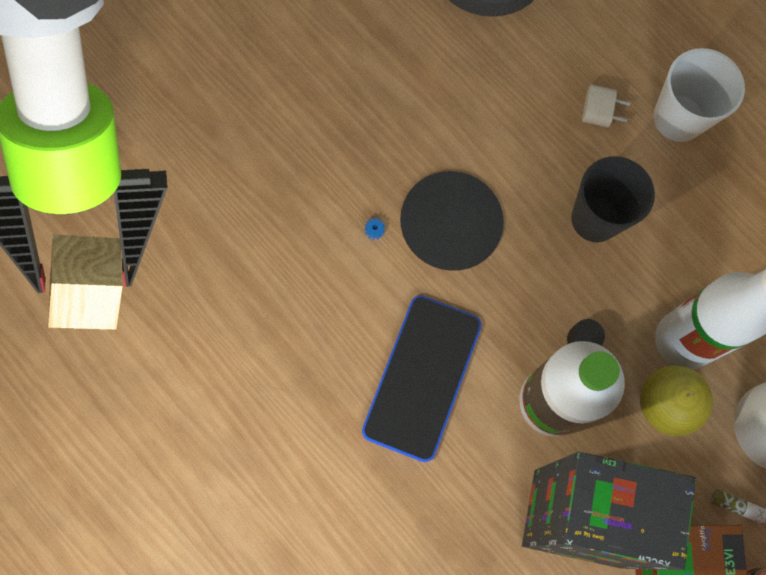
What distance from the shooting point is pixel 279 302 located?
980 millimetres

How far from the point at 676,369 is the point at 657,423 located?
53 mm

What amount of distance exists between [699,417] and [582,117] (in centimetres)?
32.9

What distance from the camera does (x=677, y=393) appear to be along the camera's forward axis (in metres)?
0.919

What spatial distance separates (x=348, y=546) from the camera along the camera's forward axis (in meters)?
0.925

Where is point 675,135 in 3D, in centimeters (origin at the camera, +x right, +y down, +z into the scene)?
(29.7, -15.4, 103.2)

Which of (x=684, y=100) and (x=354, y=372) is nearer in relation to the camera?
(x=354, y=372)

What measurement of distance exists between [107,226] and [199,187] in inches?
3.79

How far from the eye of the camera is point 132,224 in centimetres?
69.9

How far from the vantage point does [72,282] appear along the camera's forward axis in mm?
705

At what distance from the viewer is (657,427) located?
93.8 centimetres

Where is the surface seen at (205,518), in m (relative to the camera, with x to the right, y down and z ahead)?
(-0.161, 0.209, 0.924)

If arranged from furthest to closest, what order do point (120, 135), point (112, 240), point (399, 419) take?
point (120, 135)
point (399, 419)
point (112, 240)

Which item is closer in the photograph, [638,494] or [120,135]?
[638,494]

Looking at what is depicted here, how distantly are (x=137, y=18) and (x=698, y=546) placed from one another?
2.444 ft

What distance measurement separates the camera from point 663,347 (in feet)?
3.198

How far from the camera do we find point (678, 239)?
1021 mm

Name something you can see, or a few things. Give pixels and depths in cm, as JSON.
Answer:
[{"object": "block", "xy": [84, 282], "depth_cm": 70.8}, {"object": "cup", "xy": [612, 198], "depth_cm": 101.4}]
